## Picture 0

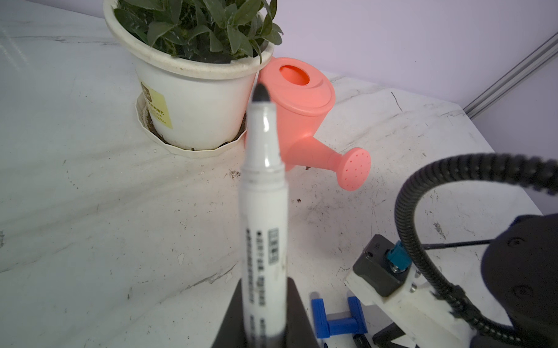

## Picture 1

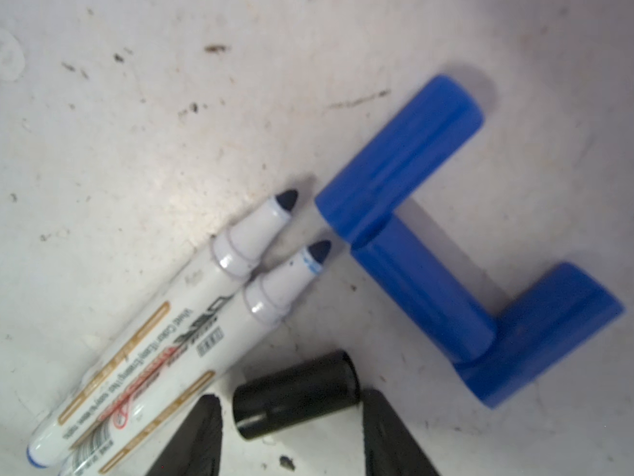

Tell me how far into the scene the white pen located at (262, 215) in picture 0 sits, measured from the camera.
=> 51 millimetres
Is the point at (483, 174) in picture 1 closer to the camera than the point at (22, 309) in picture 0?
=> yes
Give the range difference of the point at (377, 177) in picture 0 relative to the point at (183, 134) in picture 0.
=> 134 millimetres
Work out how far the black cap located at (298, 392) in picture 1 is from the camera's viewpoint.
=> 92 millimetres
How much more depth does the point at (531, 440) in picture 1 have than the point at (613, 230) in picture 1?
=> 21 millimetres
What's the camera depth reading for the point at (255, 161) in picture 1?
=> 79 millimetres
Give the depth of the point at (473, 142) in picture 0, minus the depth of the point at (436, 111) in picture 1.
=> 515 millimetres
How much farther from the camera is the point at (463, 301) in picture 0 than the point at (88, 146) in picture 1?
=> 58 millimetres
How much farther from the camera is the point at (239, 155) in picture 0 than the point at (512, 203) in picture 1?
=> 239 millimetres
